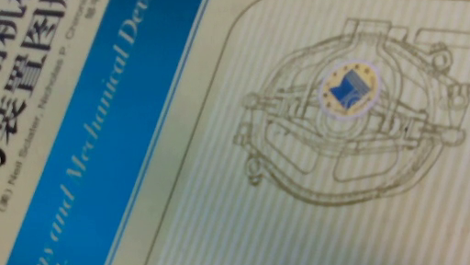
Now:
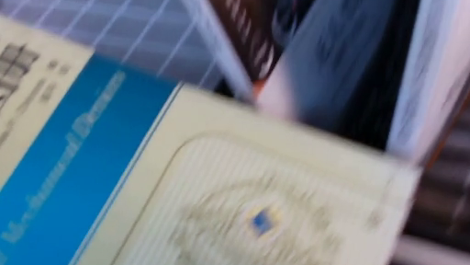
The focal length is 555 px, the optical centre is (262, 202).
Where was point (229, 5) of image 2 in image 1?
out of view
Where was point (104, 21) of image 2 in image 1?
out of view
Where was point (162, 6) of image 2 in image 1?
out of view
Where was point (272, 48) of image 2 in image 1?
out of view
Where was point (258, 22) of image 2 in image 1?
out of view
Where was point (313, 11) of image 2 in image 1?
out of view
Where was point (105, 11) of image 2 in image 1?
out of view
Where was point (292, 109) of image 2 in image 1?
out of view
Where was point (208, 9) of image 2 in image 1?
out of view
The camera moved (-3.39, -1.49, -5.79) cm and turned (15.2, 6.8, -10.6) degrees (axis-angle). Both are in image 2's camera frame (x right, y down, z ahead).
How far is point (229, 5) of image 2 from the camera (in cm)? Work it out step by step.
Match in image 1: out of view, so can't triangulate
Depth by eye ~ 26.1 cm
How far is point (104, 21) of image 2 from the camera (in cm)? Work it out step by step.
Match in image 1: out of view, so can't triangulate
Depth by eye ~ 55.6 cm
